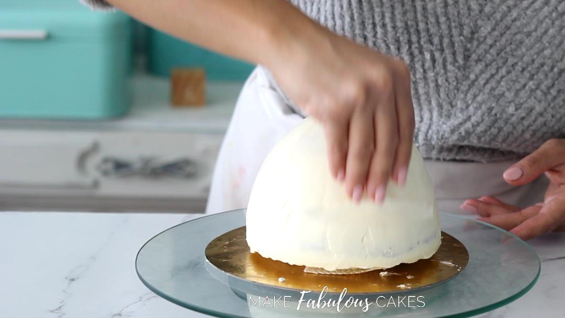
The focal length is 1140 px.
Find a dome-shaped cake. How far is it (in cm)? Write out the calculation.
Location: (331, 215)
Edges: (252, 191), (440, 236)
Size in the image = sqrt((440 - 252)^2 + (236 - 191)^2) = 193 px
Physical size: about 15.1 cm
Distance = focal length * physical size / size in the image = 1140 * 15.1 / 193 = 89.2 cm
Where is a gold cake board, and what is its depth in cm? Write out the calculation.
Location: (356, 283)
Edges: (206, 258), (460, 271)
Size in the image = sqrt((460 - 206)^2 + (271 - 258)^2) = 254 px
Physical size: about 19.5 cm
Distance = focal length * physical size / size in the image = 1140 * 19.5 / 254 = 87.5 cm
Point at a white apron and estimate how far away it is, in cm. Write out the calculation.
Location: (278, 121)
Edges: (224, 140), (544, 191)
Size in the image = sqrt((544 - 224)^2 + (191 - 140)^2) = 324 px
Physical size: about 34.9 cm
Distance = focal length * physical size / size in the image = 1140 * 34.9 / 324 = 122.8 cm
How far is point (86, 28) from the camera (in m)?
1.776
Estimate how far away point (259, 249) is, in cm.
89.8
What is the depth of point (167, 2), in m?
0.825
